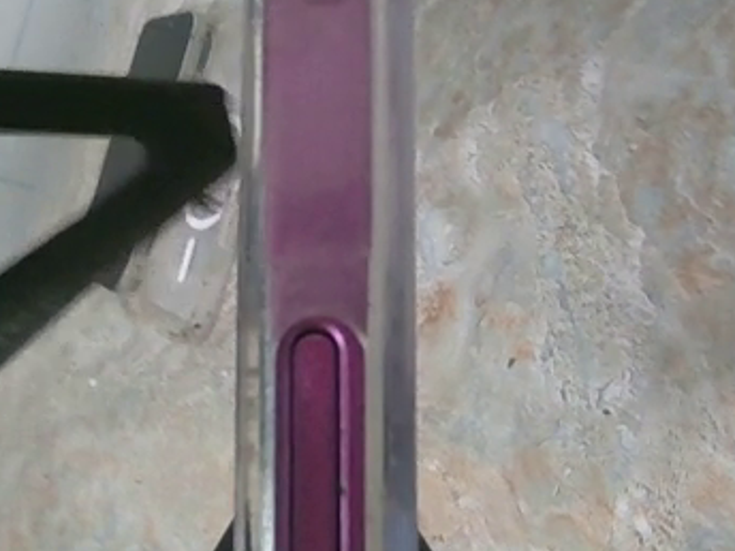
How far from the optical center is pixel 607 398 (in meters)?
0.207

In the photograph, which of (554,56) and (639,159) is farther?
(554,56)

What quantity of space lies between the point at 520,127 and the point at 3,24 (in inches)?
19.23

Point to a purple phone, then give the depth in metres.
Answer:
(325,261), 0.053 metres

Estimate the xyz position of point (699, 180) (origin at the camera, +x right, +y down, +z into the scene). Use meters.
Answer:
(0.078, -0.023, 0.202)

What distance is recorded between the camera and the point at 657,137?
21.3 centimetres

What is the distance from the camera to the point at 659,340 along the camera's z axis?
20.0 centimetres

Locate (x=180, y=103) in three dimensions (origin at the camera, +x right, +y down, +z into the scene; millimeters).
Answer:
(-30, -28, 131)

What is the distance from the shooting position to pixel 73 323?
1.495ft

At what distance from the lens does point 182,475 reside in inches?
13.32

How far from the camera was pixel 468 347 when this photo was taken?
0.795ft

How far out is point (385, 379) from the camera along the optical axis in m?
0.053

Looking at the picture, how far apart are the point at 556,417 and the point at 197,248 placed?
0.201 meters

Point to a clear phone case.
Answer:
[261, 154]

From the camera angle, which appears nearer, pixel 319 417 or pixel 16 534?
pixel 319 417

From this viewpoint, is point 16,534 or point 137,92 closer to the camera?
point 137,92

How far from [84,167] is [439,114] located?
0.299 meters

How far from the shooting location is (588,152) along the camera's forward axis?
8.94 inches

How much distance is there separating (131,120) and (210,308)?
0.730 feet
